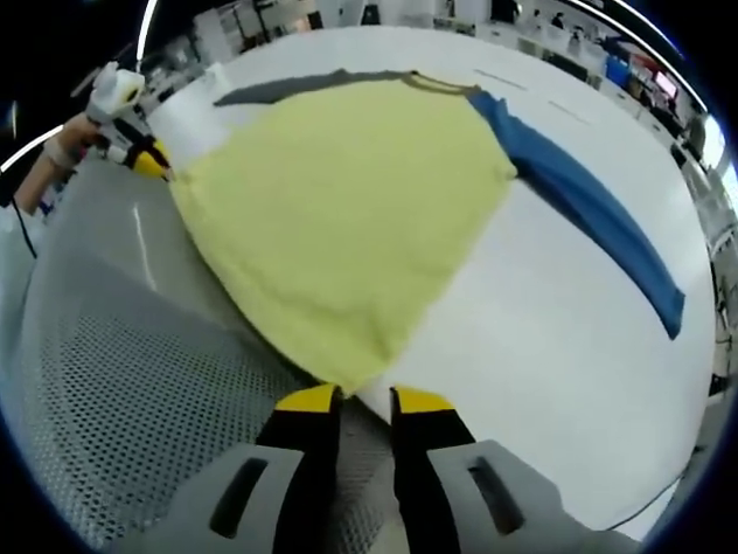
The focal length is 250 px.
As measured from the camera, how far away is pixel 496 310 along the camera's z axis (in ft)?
0.495

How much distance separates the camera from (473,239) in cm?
17.5

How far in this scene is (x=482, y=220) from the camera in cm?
18.1

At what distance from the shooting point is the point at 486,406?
12.5 centimetres

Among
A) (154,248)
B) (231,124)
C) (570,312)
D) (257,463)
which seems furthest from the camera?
(231,124)

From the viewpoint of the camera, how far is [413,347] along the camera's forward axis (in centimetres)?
14.8

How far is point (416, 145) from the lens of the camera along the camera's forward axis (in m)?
0.226

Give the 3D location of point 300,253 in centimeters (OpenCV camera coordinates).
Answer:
(-5.2, -1.8, 18.2)

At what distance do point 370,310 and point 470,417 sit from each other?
3.70 inches

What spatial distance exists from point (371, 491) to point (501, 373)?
0.356 feet

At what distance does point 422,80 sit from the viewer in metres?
0.317

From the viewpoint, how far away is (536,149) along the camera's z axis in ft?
0.716

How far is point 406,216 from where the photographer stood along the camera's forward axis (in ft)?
0.606

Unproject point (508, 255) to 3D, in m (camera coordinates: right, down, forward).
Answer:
(0.106, -0.017, 0.167)

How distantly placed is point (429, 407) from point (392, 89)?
1.328 ft

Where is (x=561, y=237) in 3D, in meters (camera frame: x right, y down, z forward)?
(0.169, -0.035, 0.168)

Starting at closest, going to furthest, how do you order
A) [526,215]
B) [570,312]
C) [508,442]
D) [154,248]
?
[508,442] < [570,312] < [526,215] < [154,248]

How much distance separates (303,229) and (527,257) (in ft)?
0.585

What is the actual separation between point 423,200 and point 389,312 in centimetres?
9.7

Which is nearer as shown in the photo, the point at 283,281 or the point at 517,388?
the point at 517,388

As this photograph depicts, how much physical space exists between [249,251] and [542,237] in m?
0.248

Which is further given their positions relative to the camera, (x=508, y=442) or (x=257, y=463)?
(x=508, y=442)

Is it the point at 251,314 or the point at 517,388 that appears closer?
the point at 517,388
